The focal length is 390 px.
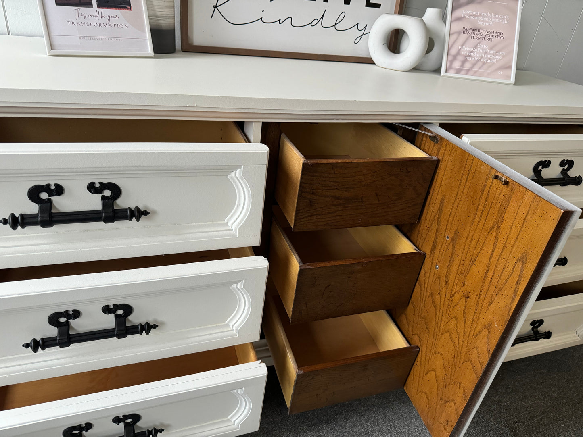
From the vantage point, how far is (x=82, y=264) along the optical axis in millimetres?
792

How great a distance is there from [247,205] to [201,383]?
31 centimetres

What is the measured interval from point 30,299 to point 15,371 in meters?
0.15

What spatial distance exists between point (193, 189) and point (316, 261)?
1.48ft

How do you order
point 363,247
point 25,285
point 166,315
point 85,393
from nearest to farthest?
point 25,285 → point 166,315 → point 85,393 → point 363,247

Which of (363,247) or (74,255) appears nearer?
(74,255)

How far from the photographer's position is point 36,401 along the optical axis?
751 mm

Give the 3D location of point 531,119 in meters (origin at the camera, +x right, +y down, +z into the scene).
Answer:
(0.50, -0.21, 0.80)

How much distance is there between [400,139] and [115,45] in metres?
0.59

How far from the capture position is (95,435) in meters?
0.65

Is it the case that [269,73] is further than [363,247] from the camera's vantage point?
No

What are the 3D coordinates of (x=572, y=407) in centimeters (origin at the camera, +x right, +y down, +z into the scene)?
(77, 52, 106)

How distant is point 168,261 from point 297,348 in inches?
15.0

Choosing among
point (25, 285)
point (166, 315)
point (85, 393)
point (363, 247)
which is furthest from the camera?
point (363, 247)

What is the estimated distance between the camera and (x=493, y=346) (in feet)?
1.99

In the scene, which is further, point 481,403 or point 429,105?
point 481,403

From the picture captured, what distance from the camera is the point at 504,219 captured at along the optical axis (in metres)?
0.57

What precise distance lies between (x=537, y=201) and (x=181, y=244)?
0.53m

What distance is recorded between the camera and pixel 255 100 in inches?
23.4

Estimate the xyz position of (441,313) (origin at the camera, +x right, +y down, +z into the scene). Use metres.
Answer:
(0.29, 0.18, 0.74)

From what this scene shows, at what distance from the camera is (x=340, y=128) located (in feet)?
3.30

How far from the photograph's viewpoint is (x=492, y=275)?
60cm

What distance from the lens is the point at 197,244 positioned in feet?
2.12
